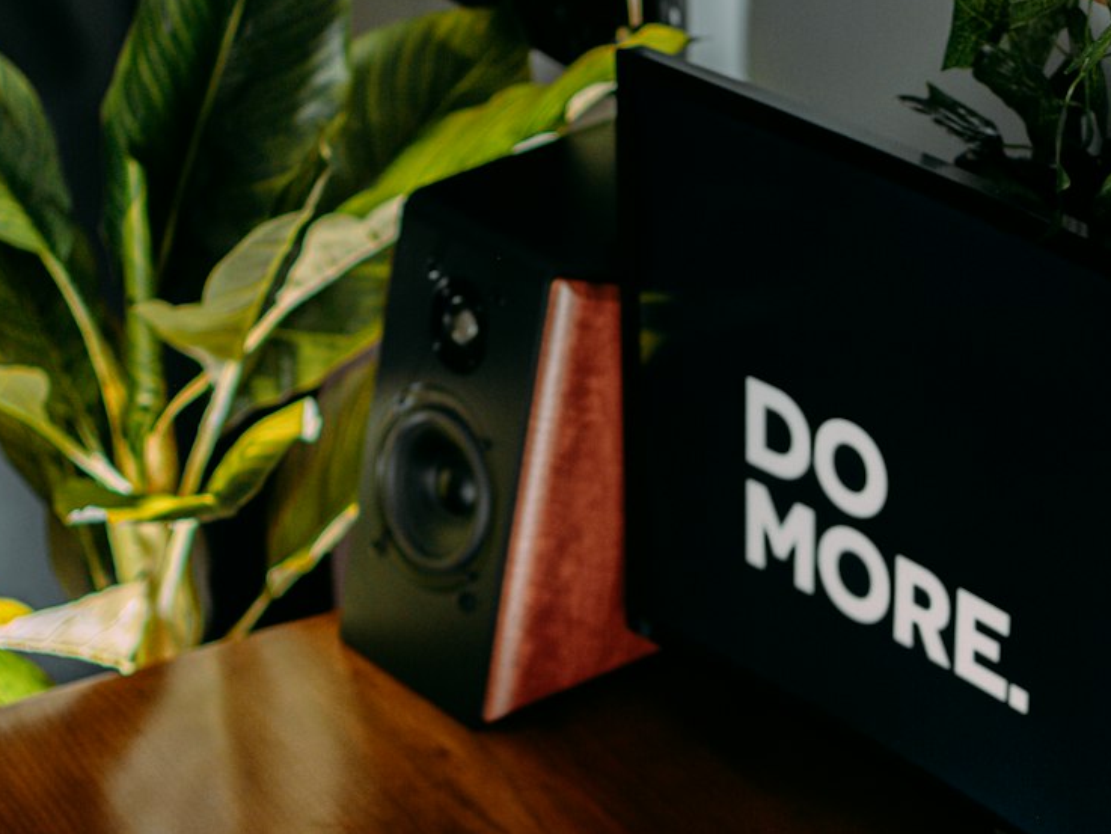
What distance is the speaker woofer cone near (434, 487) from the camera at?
It's roughly 6.2 feet from the lens.
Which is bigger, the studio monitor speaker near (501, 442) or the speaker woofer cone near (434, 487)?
The studio monitor speaker is bigger.
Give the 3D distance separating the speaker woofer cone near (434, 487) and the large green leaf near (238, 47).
Best guess: 1.3 feet.
